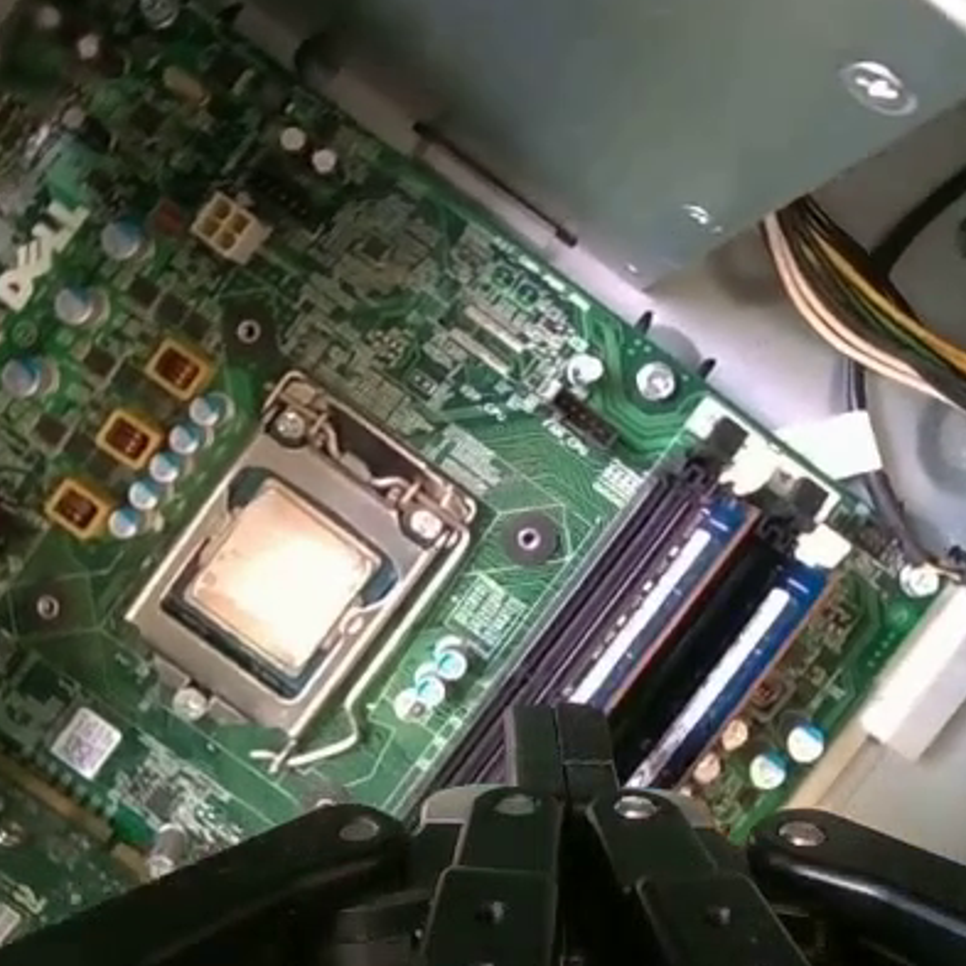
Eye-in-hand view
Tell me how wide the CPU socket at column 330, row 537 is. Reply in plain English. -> I'd estimate 0.050 metres.
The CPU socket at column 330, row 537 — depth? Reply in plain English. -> I'd estimate 0.206 metres.
